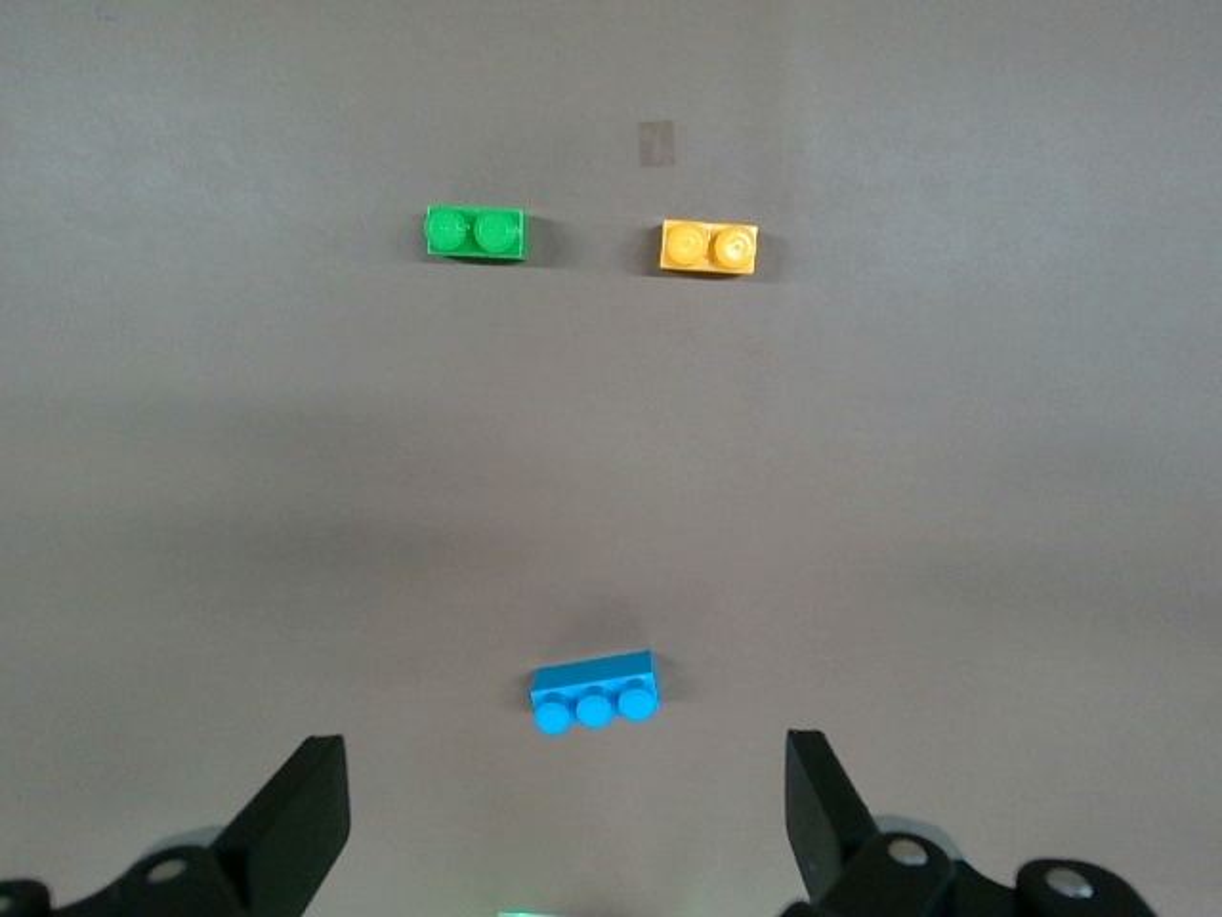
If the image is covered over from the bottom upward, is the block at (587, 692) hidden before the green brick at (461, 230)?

yes

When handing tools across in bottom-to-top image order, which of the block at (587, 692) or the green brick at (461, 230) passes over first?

the block

